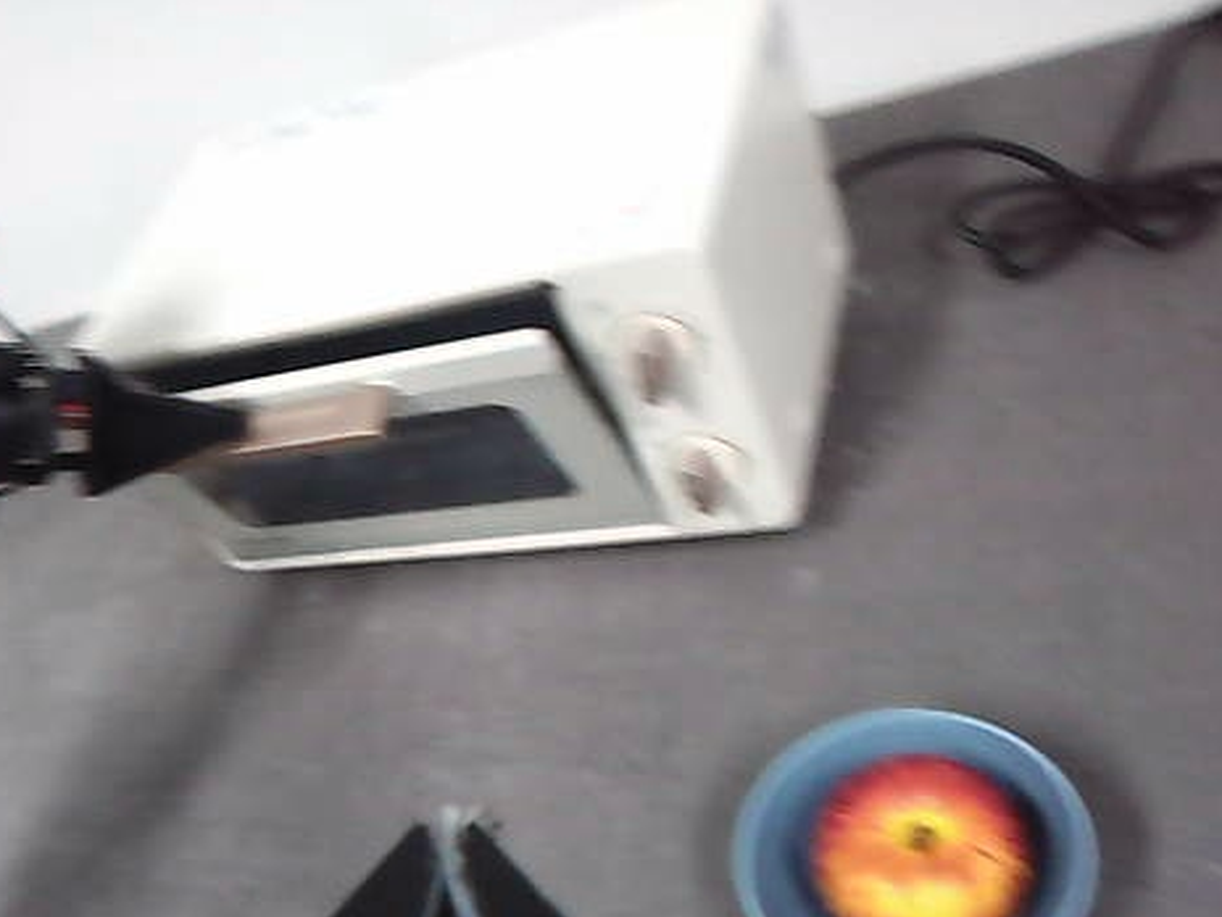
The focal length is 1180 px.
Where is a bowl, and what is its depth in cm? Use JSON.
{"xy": [770, 876], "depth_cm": 47.0}
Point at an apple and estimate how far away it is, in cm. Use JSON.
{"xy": [915, 860], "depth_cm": 43.0}
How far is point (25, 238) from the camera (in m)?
1.101
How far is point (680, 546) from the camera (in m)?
0.644
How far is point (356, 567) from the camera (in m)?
0.753
